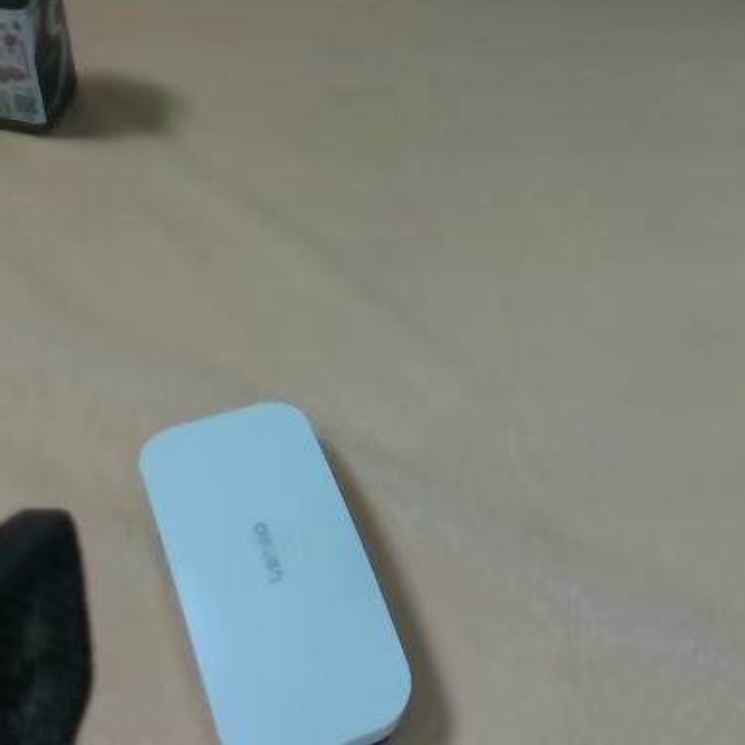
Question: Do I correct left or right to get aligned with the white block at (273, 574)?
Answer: Hmm, left.

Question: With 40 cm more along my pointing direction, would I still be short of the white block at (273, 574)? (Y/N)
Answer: N

